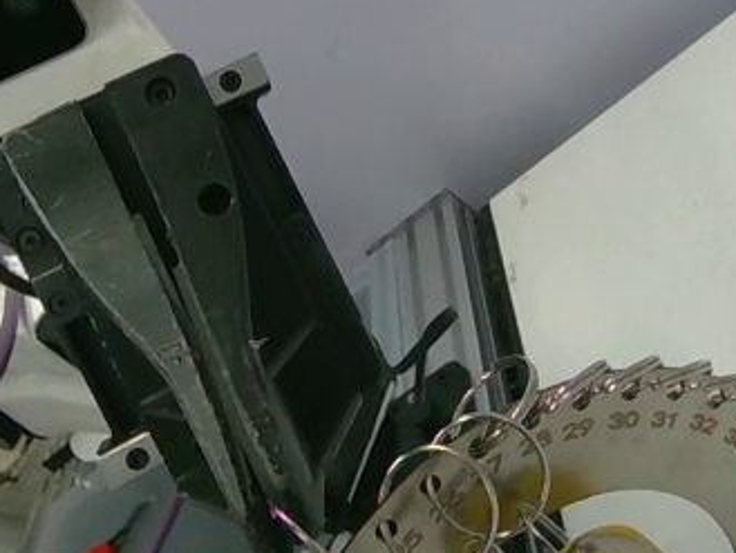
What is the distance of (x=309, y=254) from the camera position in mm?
217

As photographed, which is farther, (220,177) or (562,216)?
(562,216)

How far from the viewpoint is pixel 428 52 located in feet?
2.080

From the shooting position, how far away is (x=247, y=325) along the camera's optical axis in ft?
0.559

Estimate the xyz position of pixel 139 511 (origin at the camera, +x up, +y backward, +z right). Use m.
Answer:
(-0.194, -0.757, -0.190)

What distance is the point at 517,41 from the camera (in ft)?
2.061

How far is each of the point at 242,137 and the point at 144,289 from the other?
51 millimetres

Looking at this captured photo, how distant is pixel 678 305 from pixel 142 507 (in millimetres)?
495

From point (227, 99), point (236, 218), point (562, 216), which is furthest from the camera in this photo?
point (562, 216)

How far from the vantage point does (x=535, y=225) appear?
595 mm

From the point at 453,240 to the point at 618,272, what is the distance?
160 mm

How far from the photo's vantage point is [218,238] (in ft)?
0.605

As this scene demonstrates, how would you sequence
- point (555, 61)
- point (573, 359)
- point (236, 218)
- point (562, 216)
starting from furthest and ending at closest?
1. point (555, 61)
2. point (562, 216)
3. point (573, 359)
4. point (236, 218)

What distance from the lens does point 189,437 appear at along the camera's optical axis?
0.211 m

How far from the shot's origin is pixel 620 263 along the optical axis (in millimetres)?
508

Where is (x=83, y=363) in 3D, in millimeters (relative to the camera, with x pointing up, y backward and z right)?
(-22, -225, -71)

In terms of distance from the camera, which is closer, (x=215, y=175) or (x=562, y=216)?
(x=215, y=175)

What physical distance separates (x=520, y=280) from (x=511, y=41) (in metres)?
0.182

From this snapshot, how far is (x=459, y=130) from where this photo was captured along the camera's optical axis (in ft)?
2.220

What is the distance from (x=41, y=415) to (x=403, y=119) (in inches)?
12.96

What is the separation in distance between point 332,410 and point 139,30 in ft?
0.341

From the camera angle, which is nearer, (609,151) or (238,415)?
(238,415)

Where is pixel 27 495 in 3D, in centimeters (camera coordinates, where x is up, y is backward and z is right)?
(-60.7, -252.4, -94.9)
